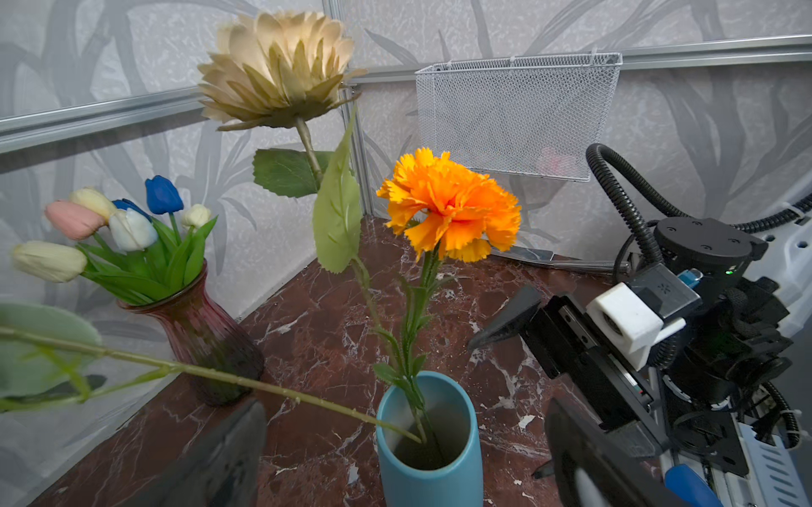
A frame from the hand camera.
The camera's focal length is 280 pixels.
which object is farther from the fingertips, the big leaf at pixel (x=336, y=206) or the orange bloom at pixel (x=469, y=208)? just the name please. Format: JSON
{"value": "big leaf"}
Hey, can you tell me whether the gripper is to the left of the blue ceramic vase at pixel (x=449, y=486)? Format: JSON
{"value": true}
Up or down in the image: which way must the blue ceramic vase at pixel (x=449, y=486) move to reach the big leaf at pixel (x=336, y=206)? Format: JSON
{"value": "up"}
